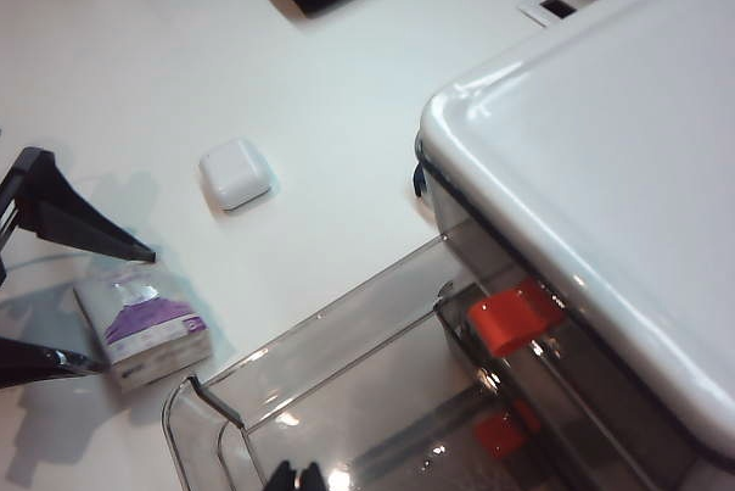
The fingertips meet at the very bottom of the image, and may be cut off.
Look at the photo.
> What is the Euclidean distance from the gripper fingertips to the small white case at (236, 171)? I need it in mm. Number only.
319
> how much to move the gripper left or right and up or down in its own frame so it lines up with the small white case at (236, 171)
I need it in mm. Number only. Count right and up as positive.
(-79, -62)
